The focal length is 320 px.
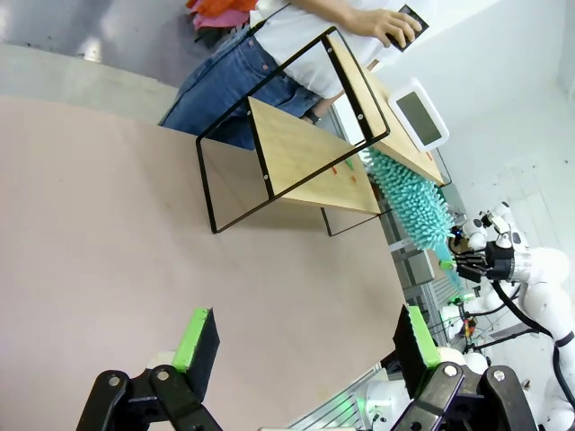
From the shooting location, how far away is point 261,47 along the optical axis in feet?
2.225

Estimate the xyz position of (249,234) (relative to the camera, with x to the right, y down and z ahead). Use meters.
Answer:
(-0.097, 0.005, 0.698)

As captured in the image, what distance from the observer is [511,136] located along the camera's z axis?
10.440 ft

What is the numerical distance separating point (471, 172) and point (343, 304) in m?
3.412

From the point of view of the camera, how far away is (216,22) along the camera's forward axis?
82.12 inches

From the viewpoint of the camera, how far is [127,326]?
16.23 inches

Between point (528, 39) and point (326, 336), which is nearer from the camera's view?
point (326, 336)

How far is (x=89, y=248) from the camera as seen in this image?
41.3cm

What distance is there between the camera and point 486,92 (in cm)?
294.6

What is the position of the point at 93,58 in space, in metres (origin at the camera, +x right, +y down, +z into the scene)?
(-1.167, -1.013, 1.441)

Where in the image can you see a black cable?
(515, 308)

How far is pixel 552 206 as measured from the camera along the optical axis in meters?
2.826

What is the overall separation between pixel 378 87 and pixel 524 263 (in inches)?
19.35

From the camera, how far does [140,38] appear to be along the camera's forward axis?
71.66 inches

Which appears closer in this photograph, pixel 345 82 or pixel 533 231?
pixel 345 82

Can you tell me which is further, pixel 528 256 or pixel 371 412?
pixel 371 412

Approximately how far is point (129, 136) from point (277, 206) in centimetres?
39.4

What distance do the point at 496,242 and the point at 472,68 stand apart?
289.6cm
